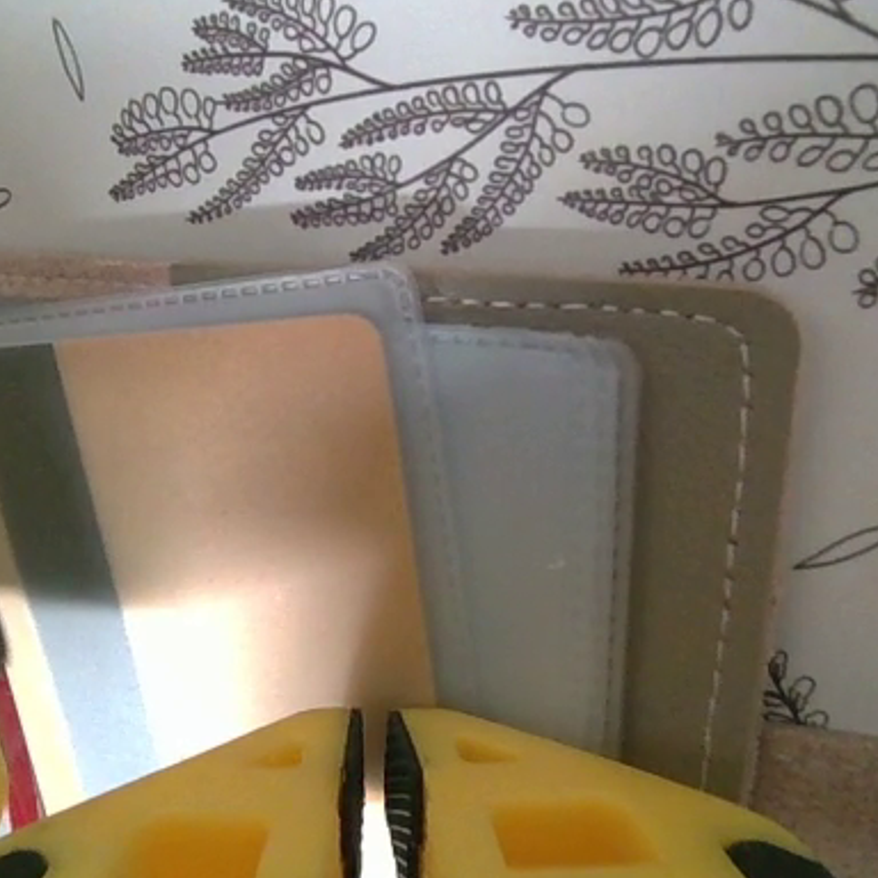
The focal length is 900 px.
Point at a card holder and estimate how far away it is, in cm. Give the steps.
Location: (536, 405)
Opposite edges: (459, 536), (628, 543)
Size in the image = sqrt((628 - 459)^2 + (543 - 536)^2) = 169 px
Physical size ≈ 1.5 cm
Distance = focal length * physical size / size in the image = 900 * 1.5 / 169 = 8.0 cm
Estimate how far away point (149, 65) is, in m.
0.090
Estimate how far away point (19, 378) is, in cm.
9.6
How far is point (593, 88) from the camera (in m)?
0.074
